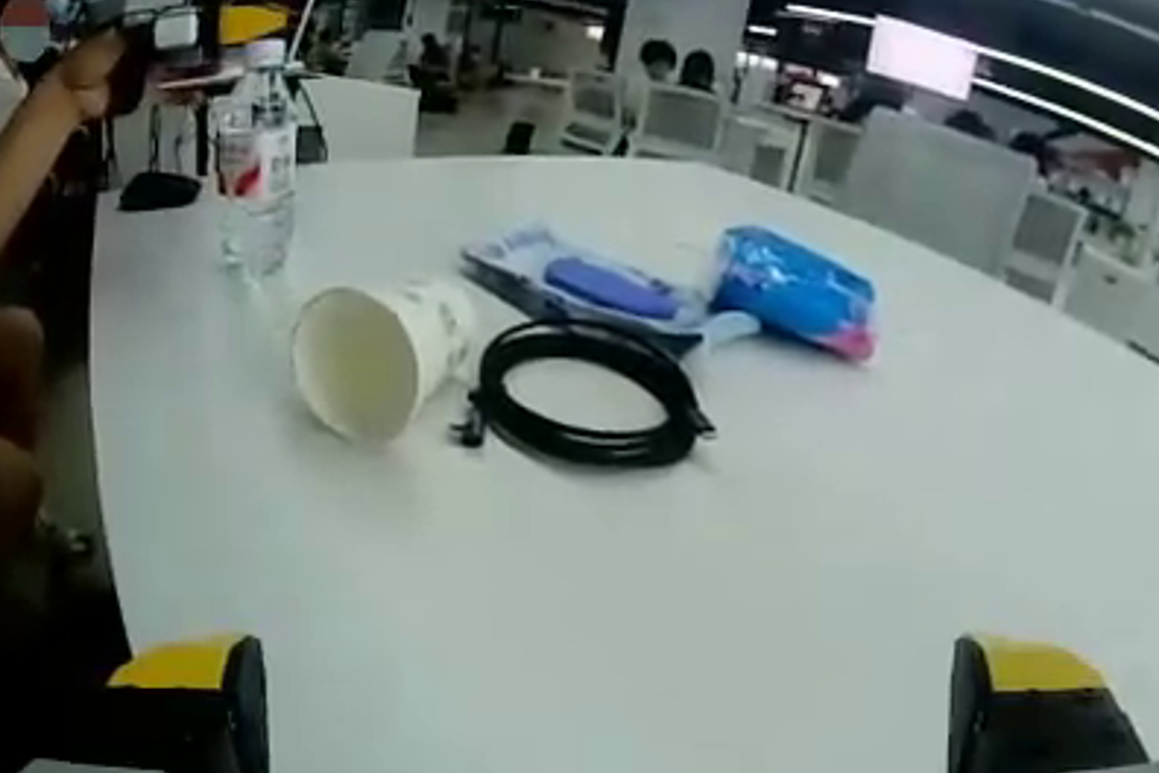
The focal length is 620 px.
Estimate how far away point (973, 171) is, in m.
1.238
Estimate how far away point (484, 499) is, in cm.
25.7
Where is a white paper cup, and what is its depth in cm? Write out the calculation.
Location: (373, 346)
Edges: (384, 288), (384, 440)
Apparent span = 440 - 288 = 152 px
Real span: about 7.0 cm
Depth = focal length * real span / apparent span = 620 * 7.0 / 152 = 28.6 cm
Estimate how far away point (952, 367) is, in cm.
50.5
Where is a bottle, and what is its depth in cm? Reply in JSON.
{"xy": [256, 142], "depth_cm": 38.5}
